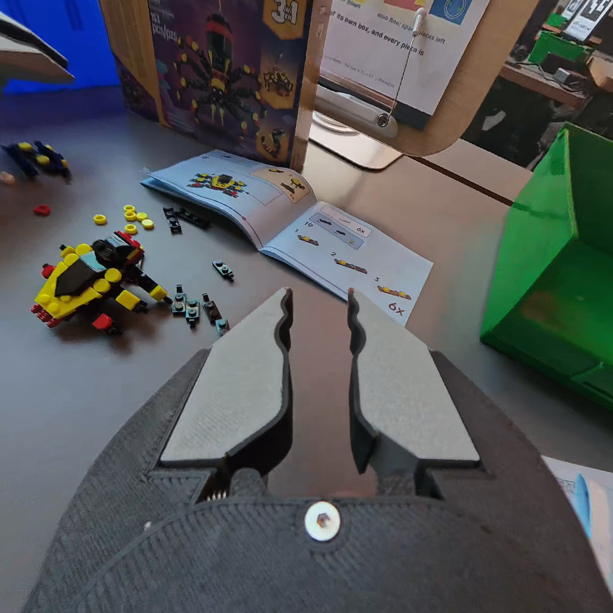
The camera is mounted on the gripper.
How far is the green bin located at 597,291 from me, looking through this camera? Answer in a sentence.
=> The green bin located at 597,291 sits 0.309 metres from the camera.
What's the range from the camera to the open instruction booklet located at 286,234? Answer in a sentence.
=> The distance between the lens and the open instruction booklet located at 286,234 is 0.264 metres.
Please give distance of the spot at 40,408 from the open instruction booklet located at 286,234. Answer in a sentence.
=> The spot at 40,408 and the open instruction booklet located at 286,234 sit about 0.197 metres from each other.
The spot at 121,20 is how far from the green bin located at 597,291? Answer in a sentence.
=> The Euclidean distance from the green bin located at 597,291 to the spot at 121,20 measures 0.546 metres.
Judging from the image, how far is the spot at 606,593 from the spot at 61,479? Reply in plain English.
=> Straight-line distance, the spot at 606,593 to the spot at 61,479: 0.186 metres.
Who's farther from the camera here, the spot at 121,20 or the spot at 412,389? Answer in a sentence.
=> Out of the spot at 121,20 and the spot at 412,389, the one further from the camera is the spot at 121,20.
